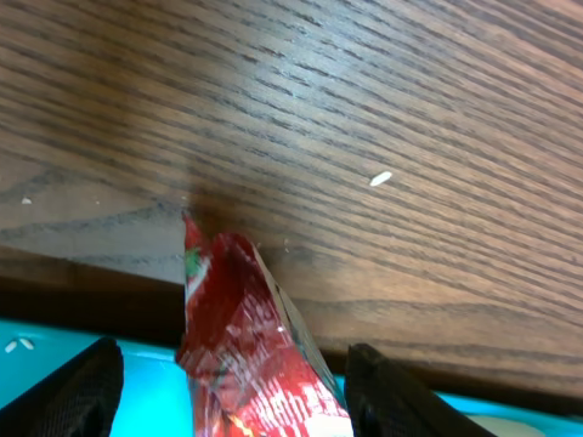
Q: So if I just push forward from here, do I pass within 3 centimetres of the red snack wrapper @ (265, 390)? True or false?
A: true
